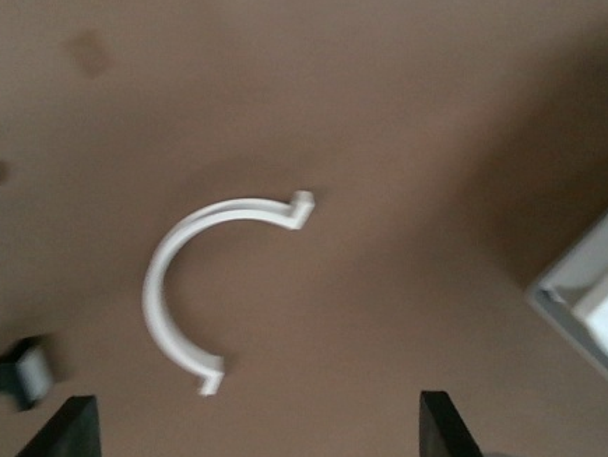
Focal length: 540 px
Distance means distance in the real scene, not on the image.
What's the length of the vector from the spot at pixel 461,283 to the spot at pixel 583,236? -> Roughly 12.0 centimeters.
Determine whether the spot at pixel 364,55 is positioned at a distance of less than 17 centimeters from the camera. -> No.
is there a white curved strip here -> Yes.
